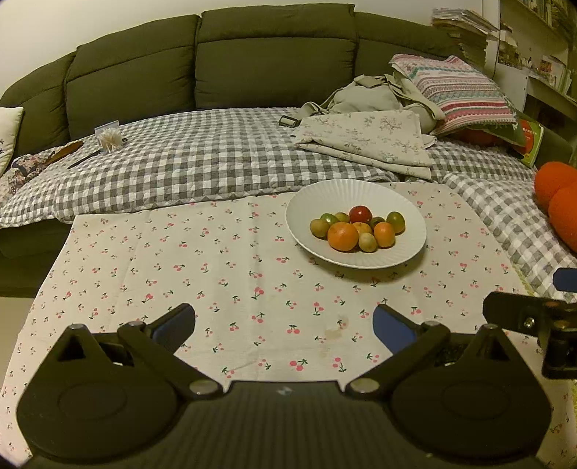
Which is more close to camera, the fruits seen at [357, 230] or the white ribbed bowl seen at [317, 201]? the fruits
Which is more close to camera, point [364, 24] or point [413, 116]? point [413, 116]
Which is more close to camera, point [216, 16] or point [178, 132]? point [178, 132]
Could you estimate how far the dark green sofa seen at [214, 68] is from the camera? ~813 millimetres
